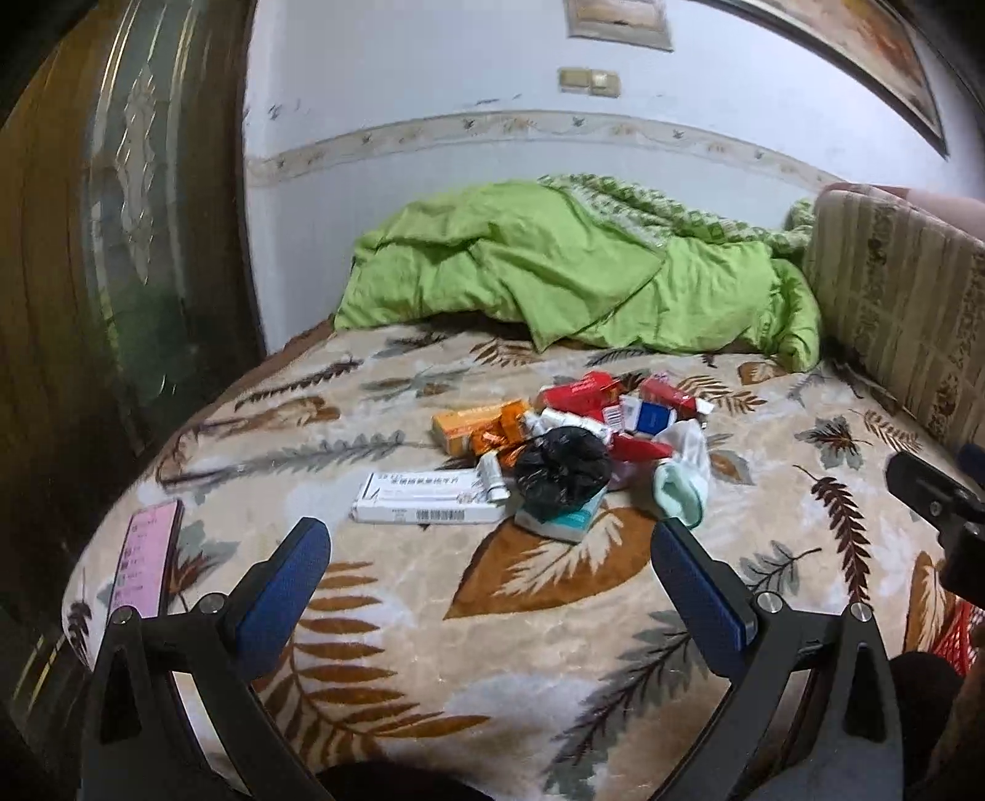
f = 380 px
What's the minimum gripper opening that fits around the knotted black plastic bag at pixel (566, 466)? No need to be exact.
7 cm

